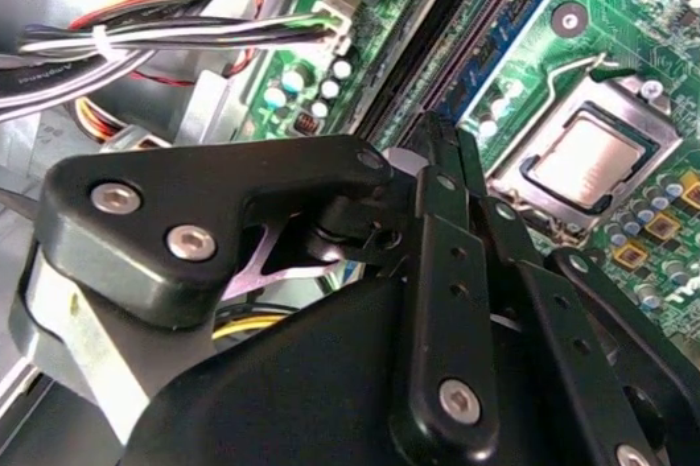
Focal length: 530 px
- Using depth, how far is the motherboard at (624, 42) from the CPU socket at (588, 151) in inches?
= 1.6
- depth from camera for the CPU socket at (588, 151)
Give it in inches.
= 7.6
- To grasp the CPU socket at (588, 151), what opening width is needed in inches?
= 2.3
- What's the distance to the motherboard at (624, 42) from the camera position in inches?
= 6.9
